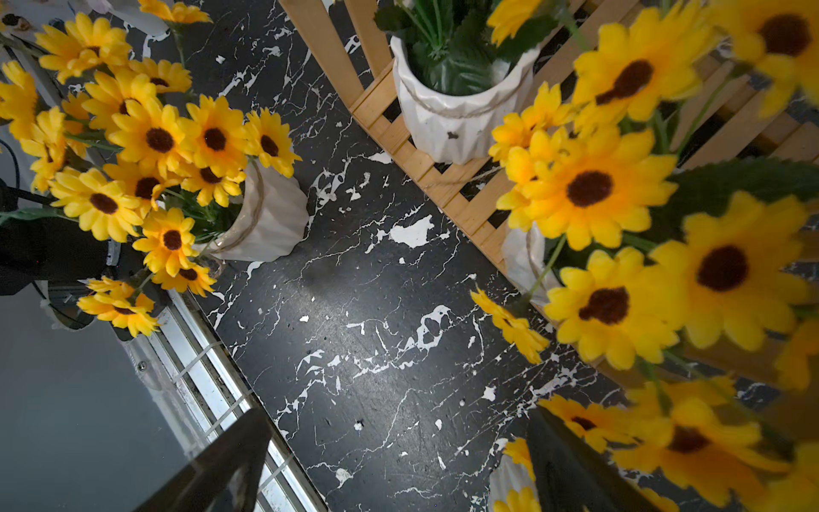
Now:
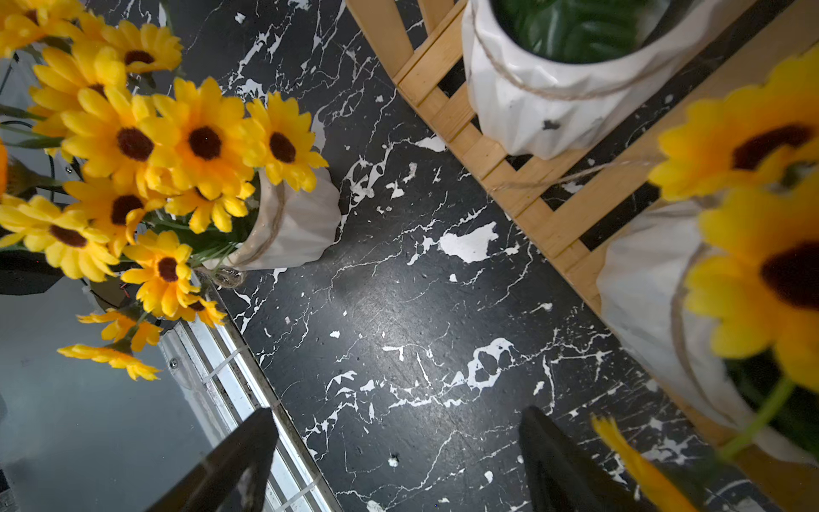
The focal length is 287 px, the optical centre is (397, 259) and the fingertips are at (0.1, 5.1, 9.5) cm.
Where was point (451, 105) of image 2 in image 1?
[392, 127]
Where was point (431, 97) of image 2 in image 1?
[378, 122]
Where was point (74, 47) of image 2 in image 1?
[116, 73]
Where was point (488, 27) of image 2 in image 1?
[405, 73]
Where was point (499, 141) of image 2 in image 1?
[428, 153]
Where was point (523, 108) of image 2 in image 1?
[433, 124]
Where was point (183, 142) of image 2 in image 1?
[201, 136]
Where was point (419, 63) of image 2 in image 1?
[368, 98]
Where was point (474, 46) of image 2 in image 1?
[400, 85]
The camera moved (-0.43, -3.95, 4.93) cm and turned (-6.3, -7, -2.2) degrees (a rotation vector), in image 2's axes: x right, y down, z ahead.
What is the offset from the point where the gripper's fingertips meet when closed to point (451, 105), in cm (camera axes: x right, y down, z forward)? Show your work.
Match in image 1: (392, 127)
Lens distortion: small, but non-square pixels can throw off triangulation
Depth ≈ 18.5 cm
Right of the camera ≈ 3.5 cm
Down from the camera ≈ -9.3 cm
From the fingertips = (right, down, depth) − fingertips = (3.5, -9.3, 18.5) − (0.1, 5.1, 9.5) = (3.4, -14.4, 9.0) cm
If I closed now, would that point be between the fingertips? no
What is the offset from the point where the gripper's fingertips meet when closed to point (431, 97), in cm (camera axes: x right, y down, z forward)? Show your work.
Match in image 1: (378, 122)
Lens distortion: small, but non-square pixels can throw off triangulation
Depth ≈ 19.1 cm
Right of the camera ≈ 2.2 cm
Down from the camera ≈ -10.1 cm
From the fingertips = (right, down, depth) − fingertips = (2.2, -10.1, 19.1) − (0.1, 5.1, 9.5) = (2.1, -15.2, 9.6) cm
If I closed now, would that point be between the fingertips? no
